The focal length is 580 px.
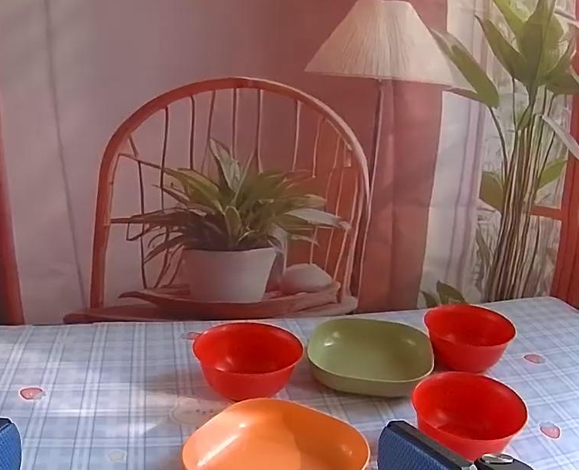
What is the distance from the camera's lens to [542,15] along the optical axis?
2.884 ft

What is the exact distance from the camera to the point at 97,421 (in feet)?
1.771

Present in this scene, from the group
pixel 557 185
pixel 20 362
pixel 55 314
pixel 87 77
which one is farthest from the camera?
pixel 557 185

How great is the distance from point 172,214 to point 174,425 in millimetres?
365

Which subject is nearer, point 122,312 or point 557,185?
point 122,312

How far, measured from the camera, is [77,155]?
76.8 cm

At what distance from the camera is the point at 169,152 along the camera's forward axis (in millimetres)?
800

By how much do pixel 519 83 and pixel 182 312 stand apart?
2.233ft

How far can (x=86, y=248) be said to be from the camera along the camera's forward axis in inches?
32.07

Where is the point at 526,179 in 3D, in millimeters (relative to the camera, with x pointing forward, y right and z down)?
(967, 426, -103)

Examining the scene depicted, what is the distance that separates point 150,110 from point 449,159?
478mm

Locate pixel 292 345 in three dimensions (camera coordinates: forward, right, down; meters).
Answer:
(0.631, 0.004, 0.122)

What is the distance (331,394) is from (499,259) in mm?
531

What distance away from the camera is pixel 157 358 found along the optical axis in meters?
0.674

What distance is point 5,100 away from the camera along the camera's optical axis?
713mm

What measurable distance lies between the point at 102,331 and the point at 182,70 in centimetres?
37.4

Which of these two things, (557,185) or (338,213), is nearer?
(338,213)

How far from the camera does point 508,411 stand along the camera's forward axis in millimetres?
533

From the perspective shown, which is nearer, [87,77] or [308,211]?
[87,77]

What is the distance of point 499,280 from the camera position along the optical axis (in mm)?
1020

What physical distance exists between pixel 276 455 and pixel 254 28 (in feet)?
1.847

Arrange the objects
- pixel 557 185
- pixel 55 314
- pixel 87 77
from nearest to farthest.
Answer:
pixel 87 77
pixel 55 314
pixel 557 185

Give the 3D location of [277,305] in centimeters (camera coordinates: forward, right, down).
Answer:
(92.1, -1.8, 11.2)
